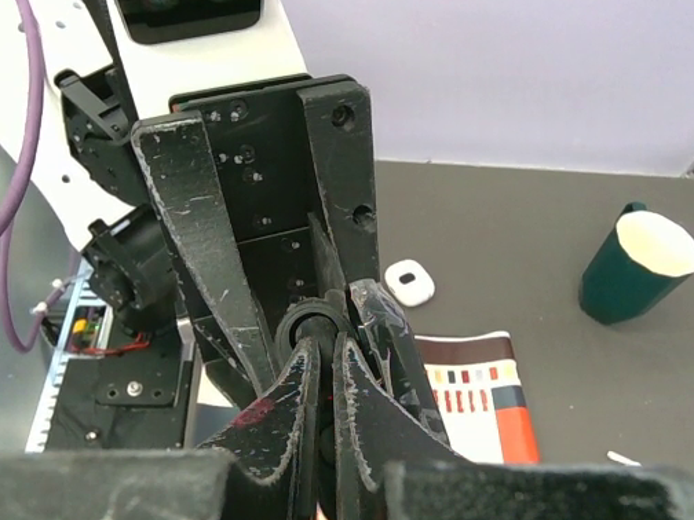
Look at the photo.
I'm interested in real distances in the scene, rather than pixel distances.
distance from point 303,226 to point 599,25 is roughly 24.2 inches
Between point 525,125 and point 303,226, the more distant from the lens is point 525,125.
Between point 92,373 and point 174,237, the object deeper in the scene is point 92,373.
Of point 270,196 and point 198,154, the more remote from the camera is point 270,196.
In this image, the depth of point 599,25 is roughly 25.6 inches.
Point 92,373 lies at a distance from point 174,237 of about 15.6 inches.
